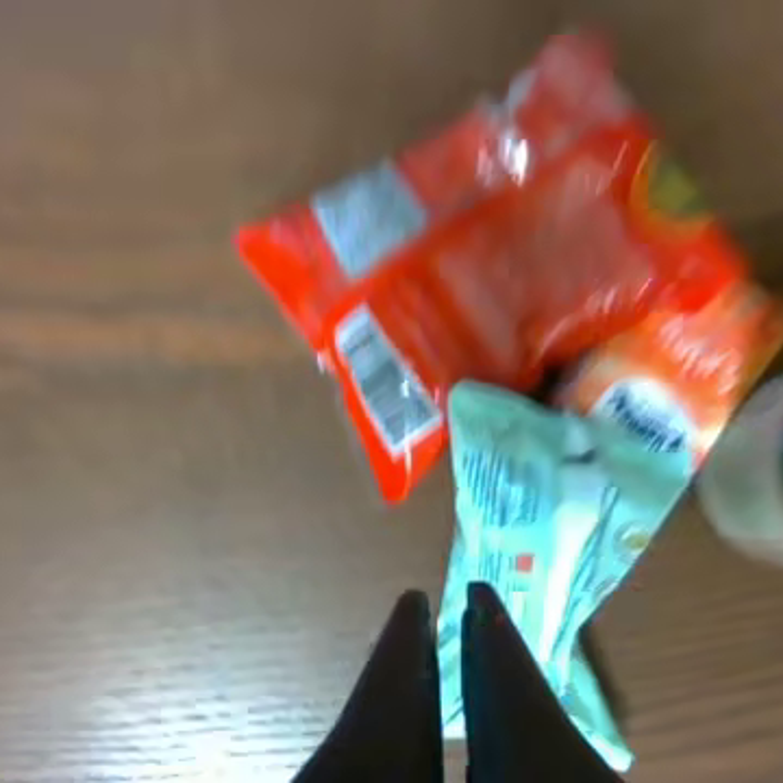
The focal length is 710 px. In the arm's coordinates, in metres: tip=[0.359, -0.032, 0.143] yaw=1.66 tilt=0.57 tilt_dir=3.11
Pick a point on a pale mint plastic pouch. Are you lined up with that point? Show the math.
Pale mint plastic pouch: at (566, 492)
Spot straight below the gripper: (399, 545)
Gap right in the picture ≈ 0.048 m
Gap up in the picture ≈ 0.019 m
Picture right, in the arm's axes = (cos(yaw), sin(yaw)) = (cos(1.66), sin(1.66)) = (-0.089, 0.996)
Picture up, in the arm's axes = (-sin(yaw), cos(yaw)) = (-0.996, -0.089)
Move = gap right * picture right + gap up * picture up = 0.048 * (-0.089, 0.996) + 0.019 * (-0.996, -0.089) = (-0.023, 0.046) m
Goal = tip + move = (0.359, -0.032) + (-0.023, 0.046) = (0.336, 0.014) m
Distance to move = sqrt((-0.023)^2 + 0.046^2) = 0.051 m
Lined up (within 0.02 m)? 0.051 >= 0.02, so no
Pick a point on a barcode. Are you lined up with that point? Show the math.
Barcode: at (403, 412)
Spot straight below the gripper: (399, 545)
Gap right in the picture ≈ -0.001 m
Gap up in the picture ≈ 0.044 m
Picture right, in the arm's axes = (cos(yaw), sin(yaw)) = (cos(1.66), sin(1.66)) = (-0.089, 0.996)
Picture up, in the arm's axes = (-sin(yaw), cos(yaw)) = (-0.996, -0.089)
Move = gap right * picture right + gap up * picture up = -0.001 * (-0.089, 0.996) + 0.044 * (-0.996, -0.089) = (-0.044, -0.005) m
Goal = tip + move = (0.359, -0.032) + (-0.044, -0.005) = (0.315, -0.037) m
Distance to move = sqrt((-0.044)^2 + (-0.005)^2) = 0.044 m
Lined up (within 0.02 m)? 0.044 >= 0.02, so no
